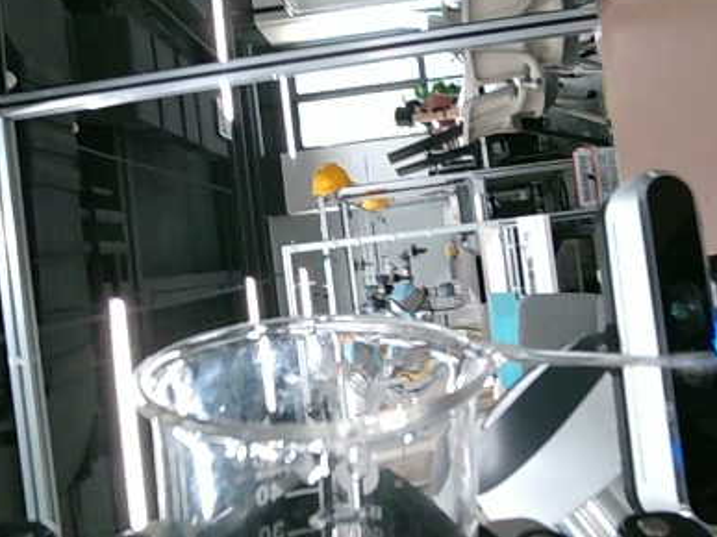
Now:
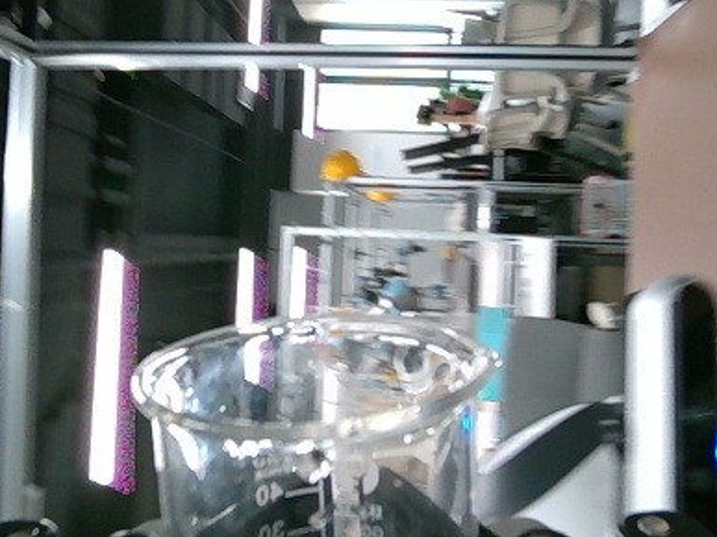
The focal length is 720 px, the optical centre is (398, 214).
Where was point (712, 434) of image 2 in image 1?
[704, 327]
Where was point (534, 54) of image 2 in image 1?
[498, 28]
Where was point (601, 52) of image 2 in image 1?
[563, 15]
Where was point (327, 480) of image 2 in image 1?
moved
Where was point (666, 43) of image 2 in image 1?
out of view
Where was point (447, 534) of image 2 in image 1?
on the gripper
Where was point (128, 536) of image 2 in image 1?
on the gripper
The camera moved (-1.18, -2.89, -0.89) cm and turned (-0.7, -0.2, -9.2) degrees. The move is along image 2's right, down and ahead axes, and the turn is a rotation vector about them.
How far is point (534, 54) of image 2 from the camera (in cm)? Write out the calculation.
In image 1: (498, 28)
Lens distortion: small
With the camera's turn undone = (498, 28) rotated by (0.7, 0.2, 9.2) degrees = (530, 37)
Parallax in y = 37 - 54 = -17 px
Pixels from centre = 37 - 214 = -177 px
Depth = (focal length × move down - pixels from centre × move ahead) / parallax = (720 × (-2.89) - (-177) × (-0.89)) / (-17) = (-2080.8 - 157.53) / (-17) = -2238.33 / (-17) = 131.7 cm
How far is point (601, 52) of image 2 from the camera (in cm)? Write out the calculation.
In image 1: (563, 15)
Lens distortion: small
With the camera's turn undone = (563, 15) rotated by (0.7, 0.2, 9.2) degrees = (597, 35)
Parallax in y = 35 - 52 = -17 px
Pixels from centre = 35 - 214 = -179 px
Depth = (focal length × move down - pixels from centre × move ahead) / parallax = (720 × (-2.89) - (-179) × (-0.89)) / (-17) = (-2080.8 - 159.31) / (-17) = -2240.11 / (-17) = 131.8 cm
